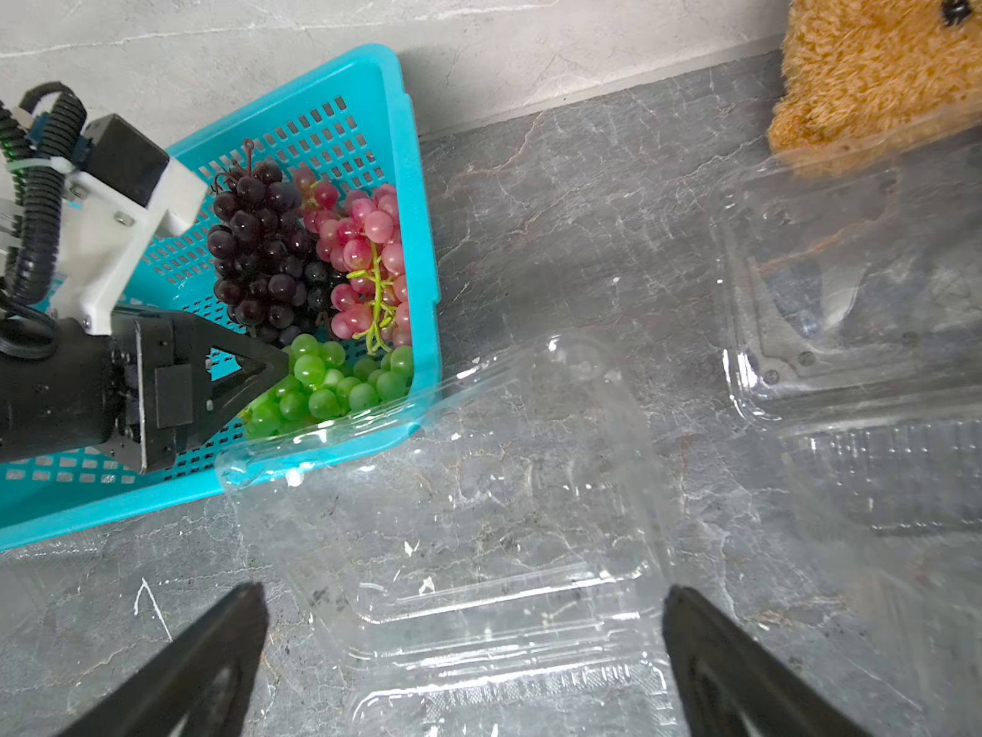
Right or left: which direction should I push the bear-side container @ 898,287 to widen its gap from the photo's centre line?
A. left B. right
B

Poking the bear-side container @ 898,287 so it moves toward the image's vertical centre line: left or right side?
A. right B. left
A

